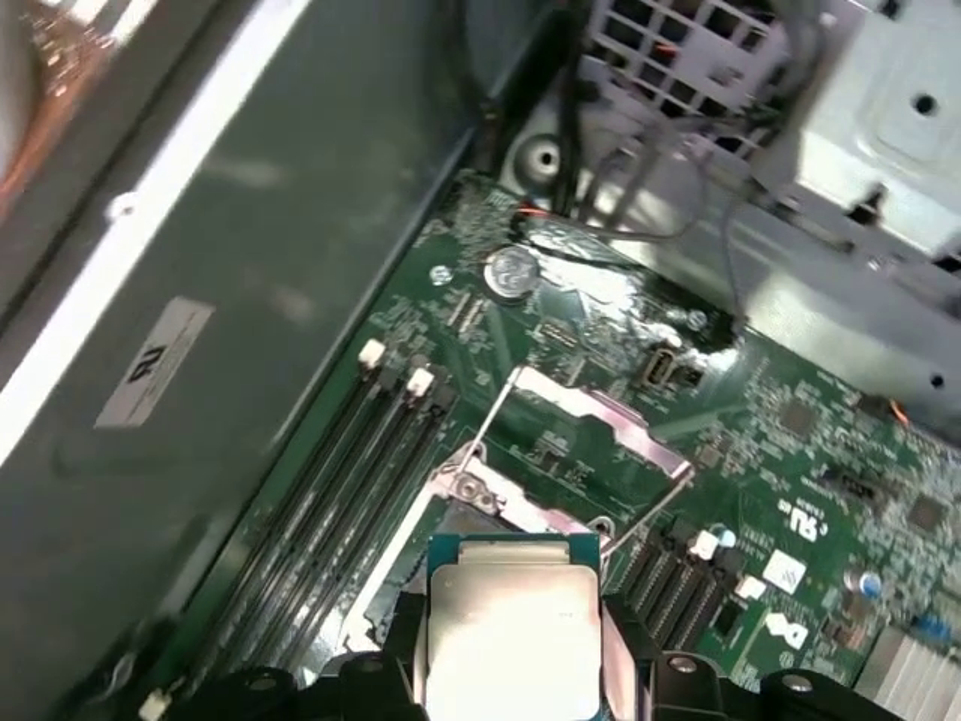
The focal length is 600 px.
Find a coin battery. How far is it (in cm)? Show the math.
Location: (511, 272)
Edge pixels: (491, 253), (529, 292)
Span in pixels = sqrt((529 - 491)^2 + (292 - 253)^2) = 54 px
Physical span: about 2.1 cm
Distance from the camera = focal length * physical span / span in pixels = 600 * 2.1 / 54 = 23.3 cm
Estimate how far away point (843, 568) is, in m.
0.220
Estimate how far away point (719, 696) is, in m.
0.096
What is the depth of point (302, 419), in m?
0.228
